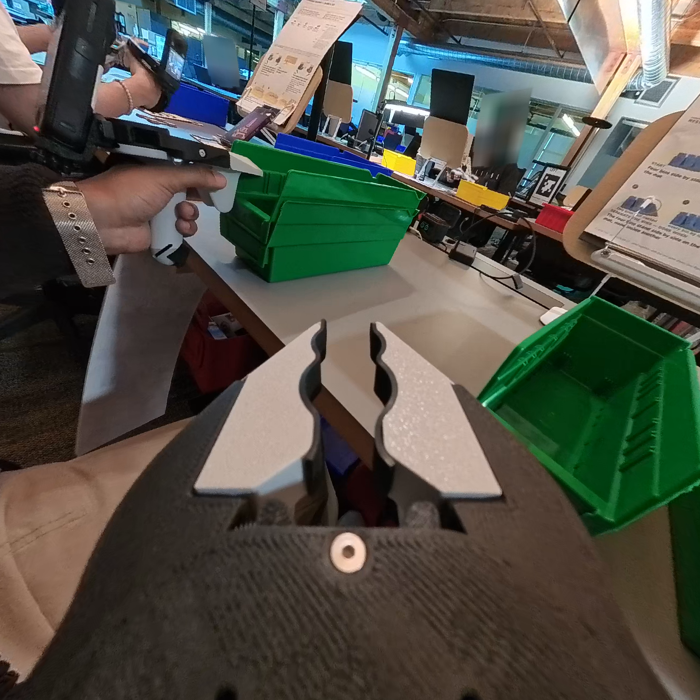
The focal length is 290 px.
**Question:** Which lies at a shorter distance from the camera: the surface at x=70, y=532 or the surface at x=427, y=459?
**Answer:** The surface at x=427, y=459.

**Question:** If I'm looking through this camera, how far away is the surface at x=125, y=342?
**Answer:** 0.613 m.

**Question:** Which object lies further away from the lens, the surface at x=108, y=583 or the surface at x=282, y=159?
**Answer:** The surface at x=282, y=159.

**Question:** Note to self: check how much farther the surface at x=537, y=268 is from the camera than the surface at x=451, y=292.
**Answer:** 1.594 m.

**Question:** What's the spatial distance between the surface at x=451, y=292 and the surface at x=108, y=583?
**Answer:** 0.549 m.

**Question:** How far would I have to move to get from the surface at x=125, y=342 to the surface at x=70, y=532 in a straight line?
**Answer:** 0.514 m.

